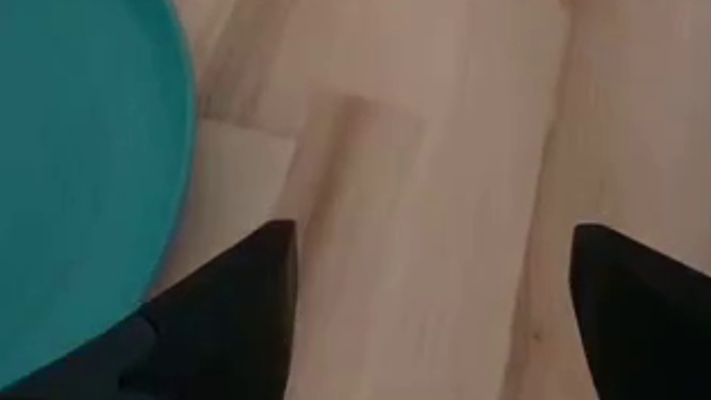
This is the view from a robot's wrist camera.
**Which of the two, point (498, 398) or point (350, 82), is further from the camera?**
Point (350, 82)

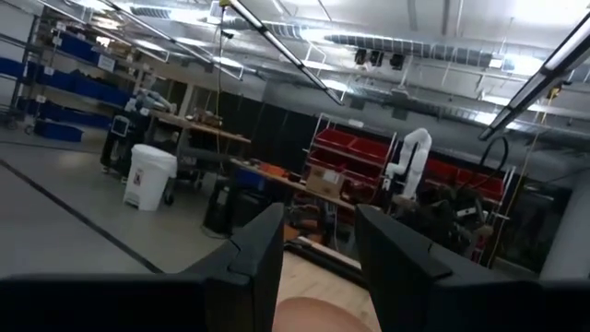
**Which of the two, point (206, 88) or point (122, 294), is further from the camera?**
Point (206, 88)

